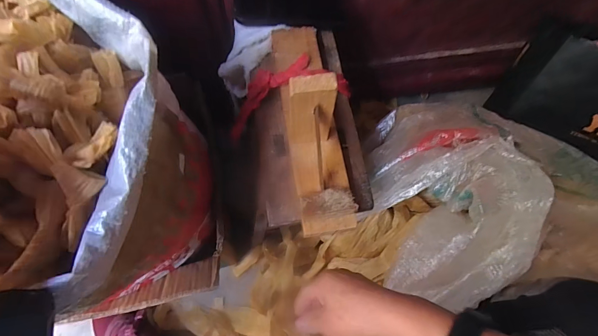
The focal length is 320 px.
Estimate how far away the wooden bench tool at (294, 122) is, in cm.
36.6
